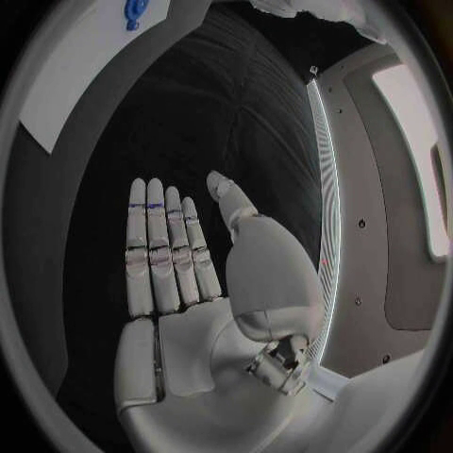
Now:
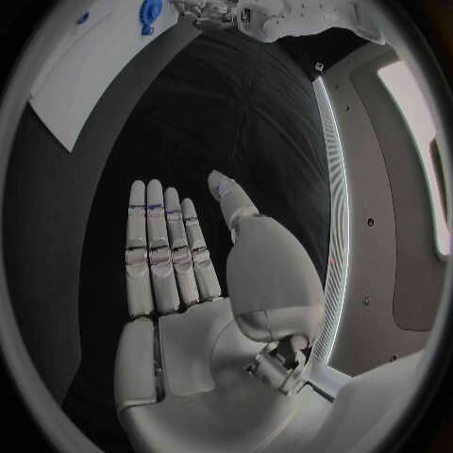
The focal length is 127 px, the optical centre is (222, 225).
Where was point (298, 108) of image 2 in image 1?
[291, 109]
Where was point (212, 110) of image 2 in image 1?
[203, 110]
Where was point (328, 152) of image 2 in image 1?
[320, 153]
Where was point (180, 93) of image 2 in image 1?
[171, 92]
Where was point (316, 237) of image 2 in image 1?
[308, 239]
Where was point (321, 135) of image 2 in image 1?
[313, 137]
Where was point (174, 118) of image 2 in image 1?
[163, 117]
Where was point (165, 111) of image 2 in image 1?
[154, 110]
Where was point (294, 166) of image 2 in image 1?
[286, 168]
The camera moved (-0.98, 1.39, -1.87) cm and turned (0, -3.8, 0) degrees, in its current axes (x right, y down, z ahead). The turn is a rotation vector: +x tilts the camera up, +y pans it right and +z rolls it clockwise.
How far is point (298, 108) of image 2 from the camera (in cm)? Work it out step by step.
In image 1: (291, 109)
Lens distortion: too large to triangulate
Depth ≈ 108.4 cm
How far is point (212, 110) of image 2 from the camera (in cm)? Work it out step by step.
In image 1: (203, 110)
Lens distortion: too large to triangulate
Depth ≈ 65.8 cm
